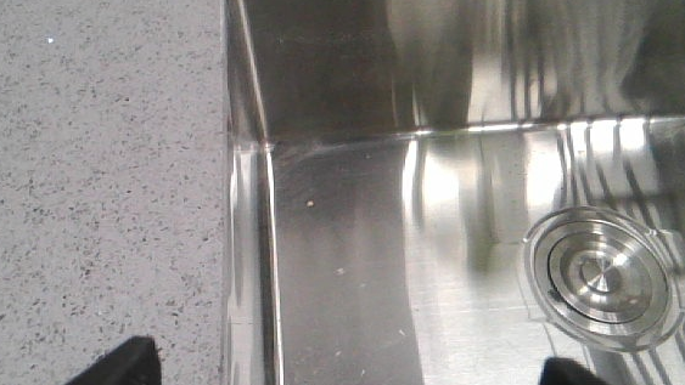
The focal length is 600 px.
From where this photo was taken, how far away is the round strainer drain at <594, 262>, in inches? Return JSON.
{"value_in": 20.2}

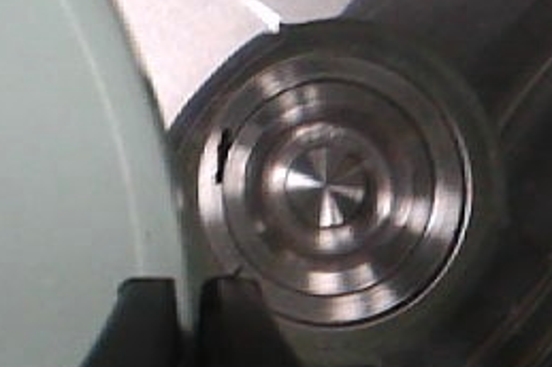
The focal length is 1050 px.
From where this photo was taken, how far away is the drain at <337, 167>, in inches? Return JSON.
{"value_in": 16.7}

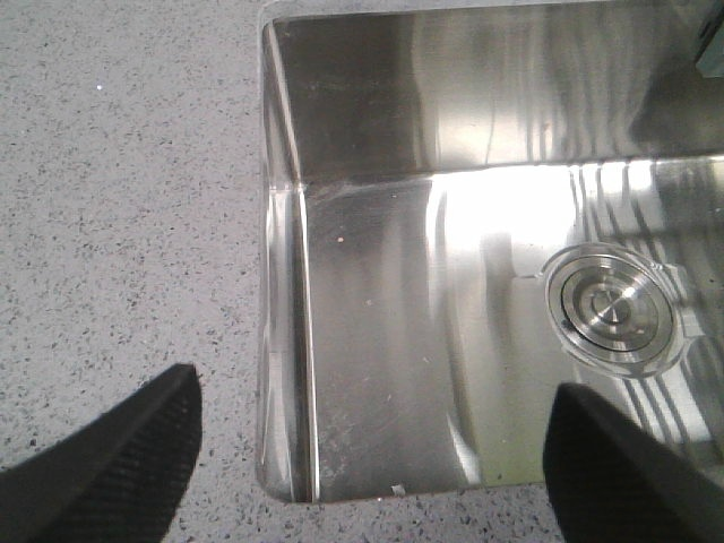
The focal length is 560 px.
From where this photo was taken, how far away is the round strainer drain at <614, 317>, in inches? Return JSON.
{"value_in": 19.8}

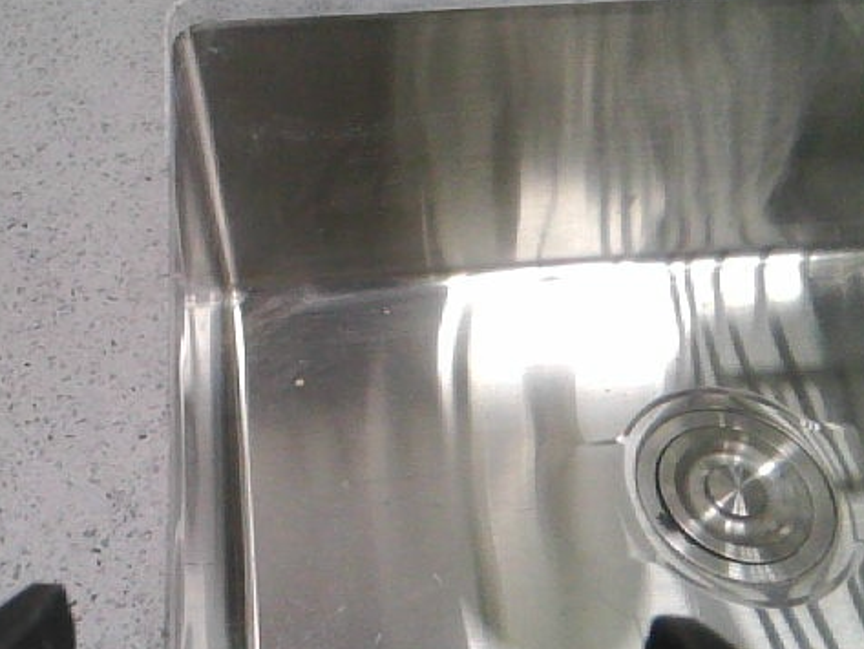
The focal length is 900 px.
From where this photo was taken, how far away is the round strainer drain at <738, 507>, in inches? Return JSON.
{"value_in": 19.8}

